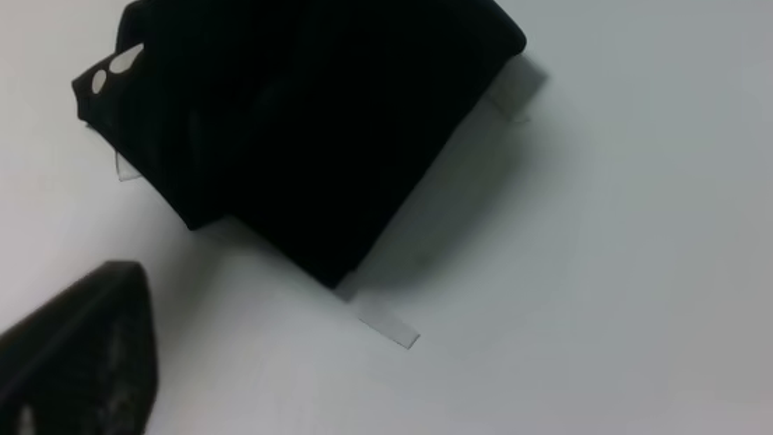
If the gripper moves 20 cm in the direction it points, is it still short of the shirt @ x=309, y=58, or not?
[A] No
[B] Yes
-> [B] Yes
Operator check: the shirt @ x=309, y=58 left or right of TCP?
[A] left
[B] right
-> [A] left
